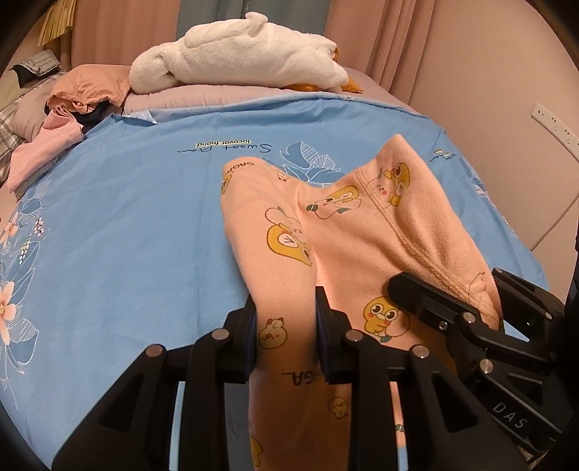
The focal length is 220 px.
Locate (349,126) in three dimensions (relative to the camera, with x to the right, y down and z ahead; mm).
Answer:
(144, -270, 483)

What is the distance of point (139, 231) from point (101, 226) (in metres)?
0.068

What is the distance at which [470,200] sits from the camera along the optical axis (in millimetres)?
407

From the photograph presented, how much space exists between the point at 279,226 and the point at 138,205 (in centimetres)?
24.0

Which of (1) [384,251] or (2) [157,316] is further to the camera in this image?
(2) [157,316]

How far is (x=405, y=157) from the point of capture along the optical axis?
144 millimetres

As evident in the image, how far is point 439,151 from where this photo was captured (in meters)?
0.504

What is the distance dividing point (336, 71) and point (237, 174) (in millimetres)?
561

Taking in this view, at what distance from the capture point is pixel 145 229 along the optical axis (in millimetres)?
227

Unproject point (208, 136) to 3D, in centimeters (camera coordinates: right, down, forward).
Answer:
(-16.4, -20.3, 39.3)

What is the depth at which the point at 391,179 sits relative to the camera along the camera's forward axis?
0.151m

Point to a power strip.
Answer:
(554, 123)

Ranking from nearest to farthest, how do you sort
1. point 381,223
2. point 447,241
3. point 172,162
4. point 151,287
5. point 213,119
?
point 447,241 < point 381,223 < point 151,287 < point 172,162 < point 213,119

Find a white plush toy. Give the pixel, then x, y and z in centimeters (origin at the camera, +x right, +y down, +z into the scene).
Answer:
(246, 58), at (-10.2, -41.3, 38.4)

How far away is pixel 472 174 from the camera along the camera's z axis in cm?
49.5

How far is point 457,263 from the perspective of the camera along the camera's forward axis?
0.100 meters

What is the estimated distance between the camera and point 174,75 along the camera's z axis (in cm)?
40.5

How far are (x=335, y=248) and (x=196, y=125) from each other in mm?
415

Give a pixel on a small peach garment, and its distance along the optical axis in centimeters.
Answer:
(347, 232), 13.9 centimeters

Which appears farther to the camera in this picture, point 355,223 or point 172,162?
point 172,162

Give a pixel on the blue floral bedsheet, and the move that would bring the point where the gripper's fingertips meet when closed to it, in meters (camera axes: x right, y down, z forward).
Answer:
[119,225], offset (-0.218, -0.051, 0.093)
